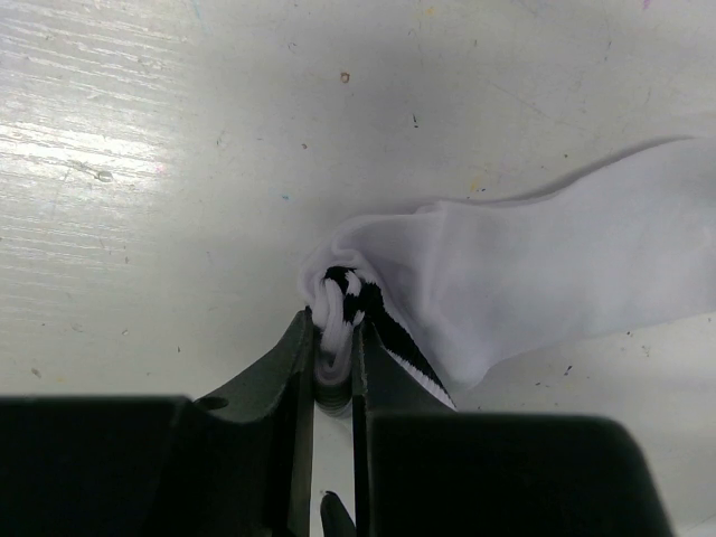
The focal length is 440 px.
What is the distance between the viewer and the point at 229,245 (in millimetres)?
143

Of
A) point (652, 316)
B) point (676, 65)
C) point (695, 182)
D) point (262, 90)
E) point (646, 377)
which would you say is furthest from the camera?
point (646, 377)

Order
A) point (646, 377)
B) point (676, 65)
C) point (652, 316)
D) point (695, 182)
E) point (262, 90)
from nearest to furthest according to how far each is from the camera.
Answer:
point (262, 90)
point (676, 65)
point (695, 182)
point (652, 316)
point (646, 377)

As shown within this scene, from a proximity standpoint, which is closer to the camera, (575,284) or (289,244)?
(289,244)

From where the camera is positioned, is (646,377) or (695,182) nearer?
(695,182)

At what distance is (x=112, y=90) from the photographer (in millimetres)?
115

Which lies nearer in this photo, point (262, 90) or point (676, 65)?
point (262, 90)

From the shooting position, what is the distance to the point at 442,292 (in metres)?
0.172

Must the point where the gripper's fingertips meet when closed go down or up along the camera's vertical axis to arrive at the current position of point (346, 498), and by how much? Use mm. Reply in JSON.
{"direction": "down", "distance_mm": 98}

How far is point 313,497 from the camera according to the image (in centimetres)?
21.7

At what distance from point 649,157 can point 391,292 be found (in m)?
0.108

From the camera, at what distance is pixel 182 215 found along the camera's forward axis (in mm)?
135

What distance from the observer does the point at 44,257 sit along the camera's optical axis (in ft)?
0.432

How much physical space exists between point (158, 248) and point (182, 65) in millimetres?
55

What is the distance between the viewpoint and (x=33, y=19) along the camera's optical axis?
0.342 ft

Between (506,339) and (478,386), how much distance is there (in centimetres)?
2.7

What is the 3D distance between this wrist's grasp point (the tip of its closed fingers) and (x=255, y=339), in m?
0.035

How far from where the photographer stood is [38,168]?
120 millimetres

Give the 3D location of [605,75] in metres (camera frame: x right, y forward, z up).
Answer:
(0.082, 0.142, 0.064)

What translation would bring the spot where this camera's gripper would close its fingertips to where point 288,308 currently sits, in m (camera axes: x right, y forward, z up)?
(-0.019, 0.010, 0.004)

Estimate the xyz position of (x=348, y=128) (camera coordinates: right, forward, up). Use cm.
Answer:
(-0.2, 13.3, 4.3)

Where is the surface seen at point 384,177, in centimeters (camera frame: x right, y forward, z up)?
(0.9, 14.3, 3.1)

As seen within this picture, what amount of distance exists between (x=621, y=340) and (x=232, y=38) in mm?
209

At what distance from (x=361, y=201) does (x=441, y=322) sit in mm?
64

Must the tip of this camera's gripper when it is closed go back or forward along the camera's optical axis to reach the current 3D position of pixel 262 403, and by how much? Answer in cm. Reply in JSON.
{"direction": "back", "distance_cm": 7.4}

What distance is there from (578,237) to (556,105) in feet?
0.185

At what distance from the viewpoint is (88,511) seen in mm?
29
